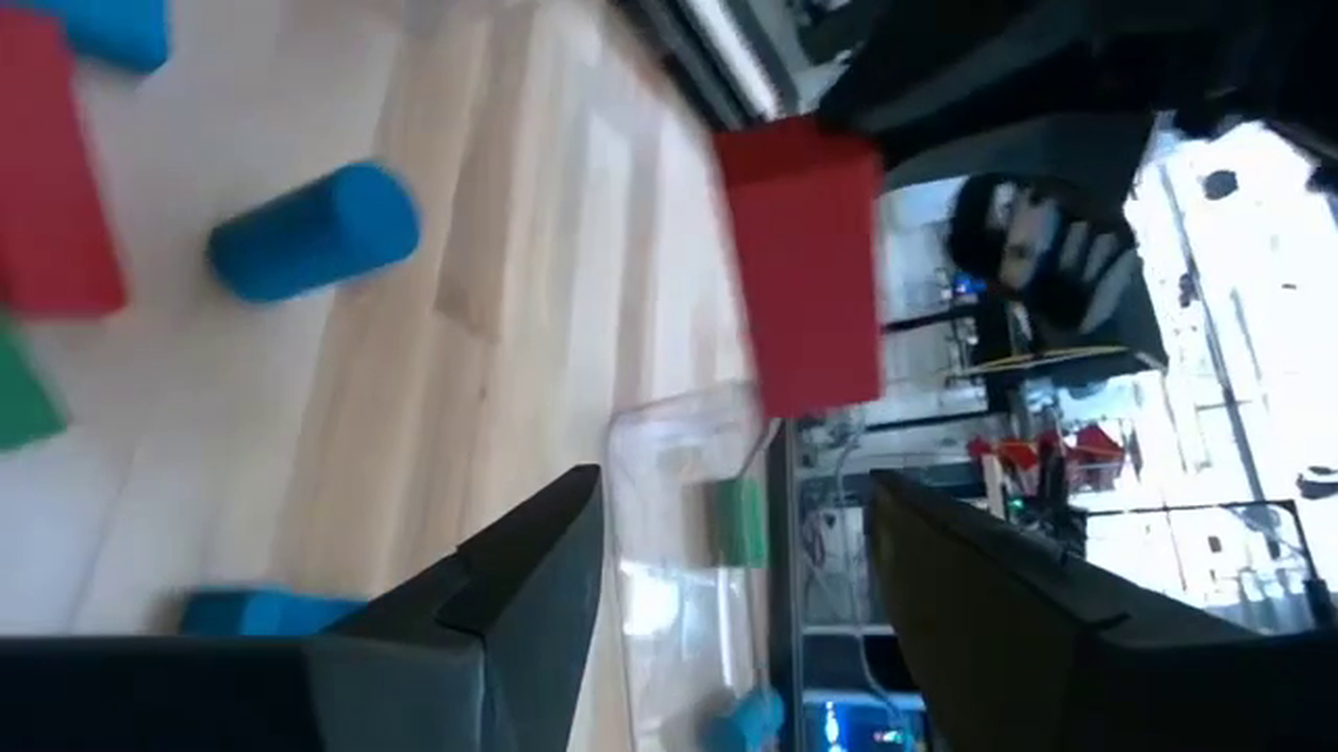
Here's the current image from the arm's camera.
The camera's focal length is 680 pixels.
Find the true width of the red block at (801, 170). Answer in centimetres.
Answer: 2.7 centimetres
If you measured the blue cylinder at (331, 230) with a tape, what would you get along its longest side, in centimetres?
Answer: 6.4 centimetres
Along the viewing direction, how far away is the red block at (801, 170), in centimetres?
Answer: 12.8 centimetres
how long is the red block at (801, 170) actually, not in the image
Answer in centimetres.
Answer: 6.3 centimetres
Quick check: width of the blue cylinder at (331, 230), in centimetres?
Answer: 2.7 centimetres
